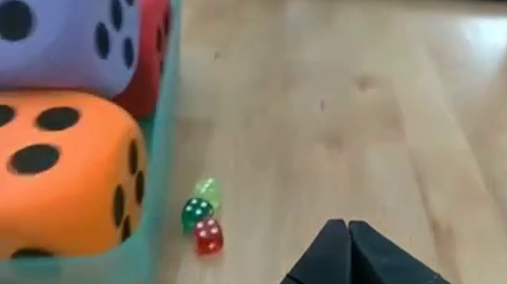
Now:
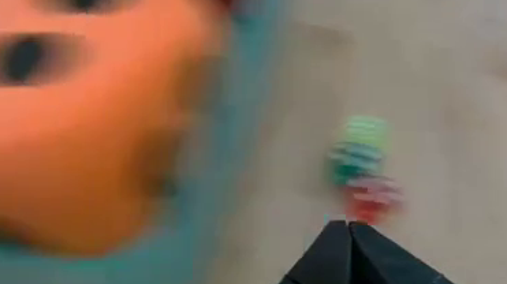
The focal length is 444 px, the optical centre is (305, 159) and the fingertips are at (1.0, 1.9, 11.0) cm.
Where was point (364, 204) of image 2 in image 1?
[203, 240]
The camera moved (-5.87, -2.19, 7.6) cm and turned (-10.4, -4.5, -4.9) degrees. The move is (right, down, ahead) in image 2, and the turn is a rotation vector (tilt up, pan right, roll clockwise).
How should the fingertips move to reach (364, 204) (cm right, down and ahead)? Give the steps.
Same point in image 1: (203, 240)
Lens distortion: small
With the camera's turn undone = (203, 240) rotated by (10.4, 4.5, 4.9) degrees = (237, 151)
Disparity in x = 237 - 364 = -127 px
Pixels from centre = 237 - 305 = -68 px
Depth = (focal length * move right - pixels from centre * move ahead) / disparity = (444 * (-5.87) - (-68) * 7.6) / (-127) = (-2606.28 - (-516.8)) / (-127) = -2089.48 / (-127) = 16.5 cm
Right of the camera = (x - centre x) * depth / focal length = (364 - 305) * 16.5 / 444 = 2.2 cm
Down from the camera = (y - centre y) * depth / focal length = (204 - 159) * 16.5 / 444 = 1.7 cm
Offset = (right, down, depth) - fingertips = (2.2, 1.7, 16.5) - (1.0, 1.9, 11.0) = (1.2, -0.2, 5.5) cm
Between the fingers? no
